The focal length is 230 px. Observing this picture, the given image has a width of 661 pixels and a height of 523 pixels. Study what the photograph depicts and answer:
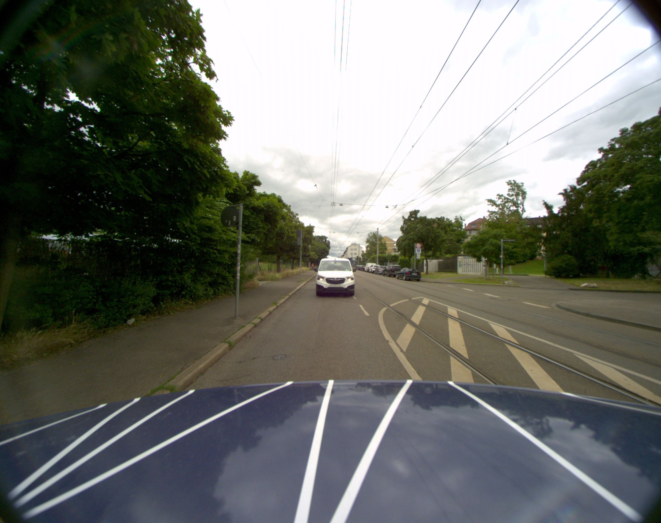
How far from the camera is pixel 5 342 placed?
3.51m

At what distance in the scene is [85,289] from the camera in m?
4.79

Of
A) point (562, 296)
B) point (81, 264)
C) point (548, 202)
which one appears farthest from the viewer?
point (548, 202)

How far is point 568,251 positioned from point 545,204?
5497 millimetres

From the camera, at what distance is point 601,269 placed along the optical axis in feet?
74.2

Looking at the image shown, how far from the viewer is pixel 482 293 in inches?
563

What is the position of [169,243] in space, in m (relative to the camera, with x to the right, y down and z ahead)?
(-4.13, -0.53, 5.93)

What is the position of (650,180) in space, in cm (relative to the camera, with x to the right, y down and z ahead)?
(1897, -498, 1380)

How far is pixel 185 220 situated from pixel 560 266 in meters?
29.9

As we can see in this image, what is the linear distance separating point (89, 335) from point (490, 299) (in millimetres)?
13840

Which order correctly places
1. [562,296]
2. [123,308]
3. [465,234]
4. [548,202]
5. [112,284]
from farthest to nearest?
[465,234] > [548,202] > [562,296] > [112,284] > [123,308]

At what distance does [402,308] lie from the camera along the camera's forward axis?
8.59 meters

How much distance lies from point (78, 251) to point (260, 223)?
572cm

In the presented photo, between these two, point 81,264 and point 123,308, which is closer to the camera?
point 123,308

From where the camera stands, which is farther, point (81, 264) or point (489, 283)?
point (489, 283)

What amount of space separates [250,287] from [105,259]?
696 centimetres

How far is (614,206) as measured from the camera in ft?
58.2

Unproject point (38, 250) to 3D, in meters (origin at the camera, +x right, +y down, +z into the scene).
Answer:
(-5.43, -0.24, 4.30)

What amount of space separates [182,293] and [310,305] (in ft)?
14.3

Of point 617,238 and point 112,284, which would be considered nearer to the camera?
point 112,284

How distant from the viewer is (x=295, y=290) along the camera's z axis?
13.3 metres

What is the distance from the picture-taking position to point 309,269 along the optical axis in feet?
148

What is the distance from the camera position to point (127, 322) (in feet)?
15.7
